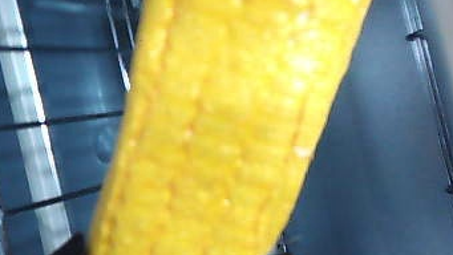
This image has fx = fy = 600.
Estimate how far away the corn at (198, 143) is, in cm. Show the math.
True size: about 3.4 cm
Edges: (123, 117), (303, 181)
Size in the image = sqrt((303 - 123)^2 + (181 - 117)^2) = 191 px
Depth = focal length * true size / size in the image = 600 * 3.4 / 191 = 10.7 cm
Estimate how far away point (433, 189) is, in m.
0.345
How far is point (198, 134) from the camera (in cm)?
10.1
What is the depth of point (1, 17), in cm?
22.5
